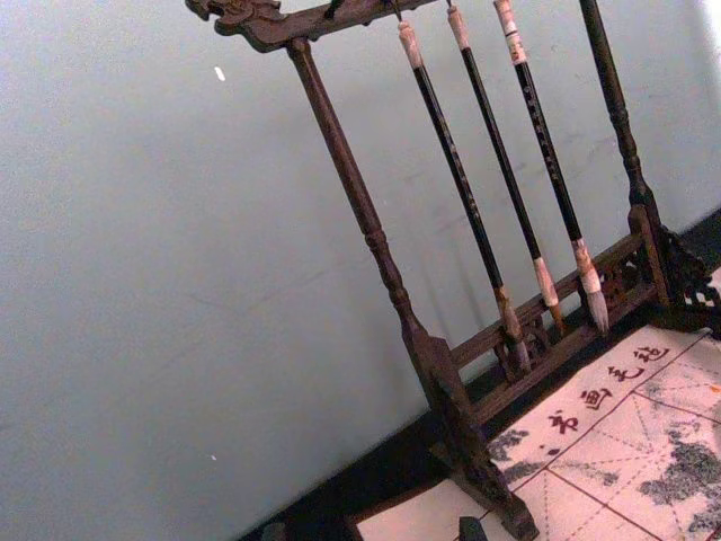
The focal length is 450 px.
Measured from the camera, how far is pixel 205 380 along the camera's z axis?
0.36 meters

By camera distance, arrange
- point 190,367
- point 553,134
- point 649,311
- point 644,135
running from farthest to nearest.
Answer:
point 644,135 → point 553,134 → point 190,367 → point 649,311

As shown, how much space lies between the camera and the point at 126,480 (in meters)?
0.36

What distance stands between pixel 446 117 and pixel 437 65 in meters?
0.04

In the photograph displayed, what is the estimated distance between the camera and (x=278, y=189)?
0.36 metres

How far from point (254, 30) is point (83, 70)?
0.544 feet

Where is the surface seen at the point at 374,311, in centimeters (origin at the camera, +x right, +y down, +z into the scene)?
(1.1, 4.3, 40.4)

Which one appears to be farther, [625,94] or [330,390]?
[625,94]

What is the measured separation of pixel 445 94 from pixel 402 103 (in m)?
0.04

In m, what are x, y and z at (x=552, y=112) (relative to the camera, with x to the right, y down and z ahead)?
(0.186, -0.148, 0.431)

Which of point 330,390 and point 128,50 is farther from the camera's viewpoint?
point 330,390

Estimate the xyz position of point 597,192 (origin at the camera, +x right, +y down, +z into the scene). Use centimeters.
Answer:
(25.0, -7.6, 46.9)

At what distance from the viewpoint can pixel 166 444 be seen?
1.193 ft

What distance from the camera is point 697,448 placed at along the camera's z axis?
21.9 cm

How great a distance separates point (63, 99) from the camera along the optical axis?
0.972 ft

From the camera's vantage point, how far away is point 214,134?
1.091 ft

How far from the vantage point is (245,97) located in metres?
0.34

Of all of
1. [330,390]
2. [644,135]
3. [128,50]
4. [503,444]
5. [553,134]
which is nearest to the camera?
[503,444]

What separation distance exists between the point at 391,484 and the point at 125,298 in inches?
9.31

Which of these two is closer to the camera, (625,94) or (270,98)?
(270,98)

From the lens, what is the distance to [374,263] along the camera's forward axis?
1.293 feet

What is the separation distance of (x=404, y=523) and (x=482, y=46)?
0.38 metres

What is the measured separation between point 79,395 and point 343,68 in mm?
326
